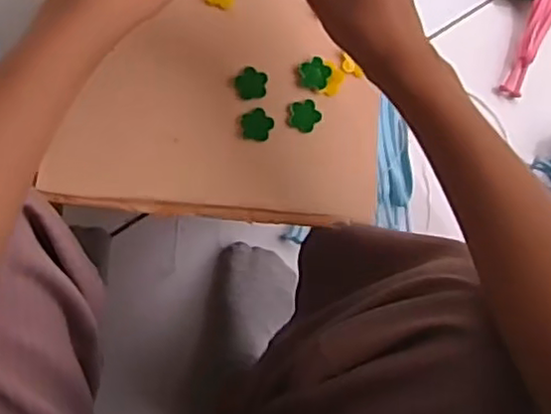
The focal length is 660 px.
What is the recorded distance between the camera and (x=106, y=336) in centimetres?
65.8

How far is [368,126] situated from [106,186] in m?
0.190

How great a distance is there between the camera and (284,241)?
0.710 meters

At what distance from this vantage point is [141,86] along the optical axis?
44.1 cm

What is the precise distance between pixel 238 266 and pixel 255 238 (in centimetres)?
4.0

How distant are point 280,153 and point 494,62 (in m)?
0.412

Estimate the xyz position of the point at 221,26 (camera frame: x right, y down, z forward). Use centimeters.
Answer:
(-3.8, -12.7, 46.2)

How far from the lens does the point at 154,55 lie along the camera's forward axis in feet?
1.461

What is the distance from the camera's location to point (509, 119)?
76.6 cm

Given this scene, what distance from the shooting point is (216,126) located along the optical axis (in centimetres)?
45.6

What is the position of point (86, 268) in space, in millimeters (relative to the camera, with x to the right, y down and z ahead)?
(-113, 37, 385)

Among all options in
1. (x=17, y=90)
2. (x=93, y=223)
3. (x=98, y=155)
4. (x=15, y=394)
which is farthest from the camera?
(x=93, y=223)

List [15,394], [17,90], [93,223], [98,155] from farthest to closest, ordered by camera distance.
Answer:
[93,223] → [98,155] → [15,394] → [17,90]

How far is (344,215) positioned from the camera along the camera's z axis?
470 mm

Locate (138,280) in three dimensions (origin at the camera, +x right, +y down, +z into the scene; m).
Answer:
(-0.142, 0.076, 0.671)

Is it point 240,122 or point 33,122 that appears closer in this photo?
point 33,122

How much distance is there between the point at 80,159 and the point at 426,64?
0.742 ft

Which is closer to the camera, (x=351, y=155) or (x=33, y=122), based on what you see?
(x=33, y=122)

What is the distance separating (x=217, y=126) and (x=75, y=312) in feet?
0.533

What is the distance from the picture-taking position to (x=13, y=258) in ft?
1.034

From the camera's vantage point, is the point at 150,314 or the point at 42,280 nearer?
the point at 42,280

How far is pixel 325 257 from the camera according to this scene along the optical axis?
56.9cm

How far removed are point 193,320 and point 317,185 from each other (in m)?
0.277
